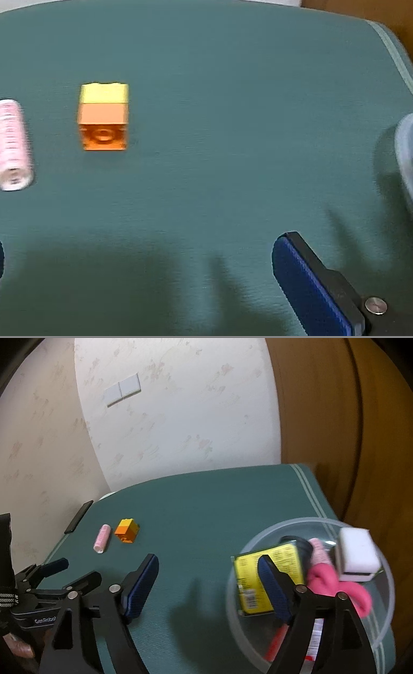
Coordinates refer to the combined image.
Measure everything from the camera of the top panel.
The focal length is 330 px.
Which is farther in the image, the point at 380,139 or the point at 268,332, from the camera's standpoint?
the point at 380,139

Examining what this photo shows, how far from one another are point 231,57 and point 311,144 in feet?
0.381

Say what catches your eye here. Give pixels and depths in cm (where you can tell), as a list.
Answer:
- green mat (245, 84): 29.5 cm
- yellow-and-orange block (104, 115): 21.1 cm
- clear plastic bowl (411, 137)
- pink spool (10, 144): 18.7 cm

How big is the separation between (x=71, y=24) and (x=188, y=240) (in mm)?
247

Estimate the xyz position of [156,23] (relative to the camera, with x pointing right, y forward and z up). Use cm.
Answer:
(-4.8, 31.4, 14.8)

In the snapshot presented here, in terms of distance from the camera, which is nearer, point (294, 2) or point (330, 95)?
point (330, 95)

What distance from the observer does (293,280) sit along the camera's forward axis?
3.96 inches

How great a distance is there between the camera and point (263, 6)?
0.366m

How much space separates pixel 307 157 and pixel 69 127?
0.188 meters

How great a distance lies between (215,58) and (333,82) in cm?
13.0

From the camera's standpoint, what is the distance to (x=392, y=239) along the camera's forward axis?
0.223 meters

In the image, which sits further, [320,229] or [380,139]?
[380,139]

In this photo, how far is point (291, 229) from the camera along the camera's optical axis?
21.6 centimetres

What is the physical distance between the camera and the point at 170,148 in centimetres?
23.8

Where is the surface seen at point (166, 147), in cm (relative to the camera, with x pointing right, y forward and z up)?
(-2.9, 23.8, 1.5)

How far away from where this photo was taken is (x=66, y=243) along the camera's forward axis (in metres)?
0.179

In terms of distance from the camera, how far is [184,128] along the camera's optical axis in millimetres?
252

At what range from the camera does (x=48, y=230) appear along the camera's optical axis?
181mm
